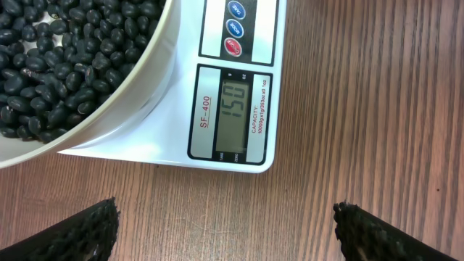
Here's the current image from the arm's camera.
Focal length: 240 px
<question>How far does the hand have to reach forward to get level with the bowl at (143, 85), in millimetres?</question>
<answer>About 28 millimetres, forward only.</answer>
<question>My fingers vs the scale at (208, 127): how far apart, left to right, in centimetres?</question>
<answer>About 1.7 centimetres left, I think.</answer>
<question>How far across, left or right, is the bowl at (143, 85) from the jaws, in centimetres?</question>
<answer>Something like 3.7 centimetres left.</answer>
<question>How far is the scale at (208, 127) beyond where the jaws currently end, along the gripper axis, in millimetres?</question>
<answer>Around 80 millimetres to go.</answer>
